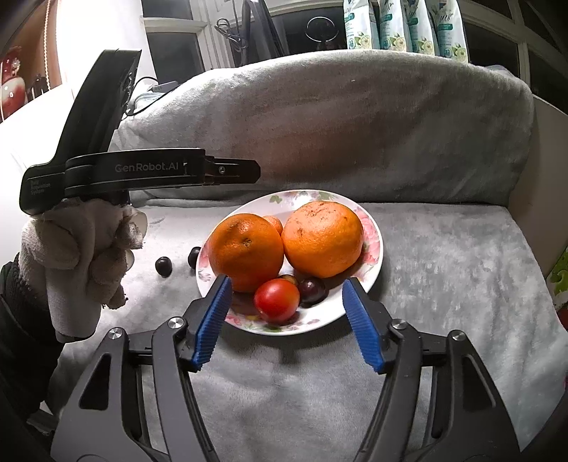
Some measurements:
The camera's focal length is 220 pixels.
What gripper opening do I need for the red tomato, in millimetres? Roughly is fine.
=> 31mm.
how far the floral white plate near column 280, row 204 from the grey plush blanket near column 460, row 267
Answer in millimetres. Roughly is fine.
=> 220mm.
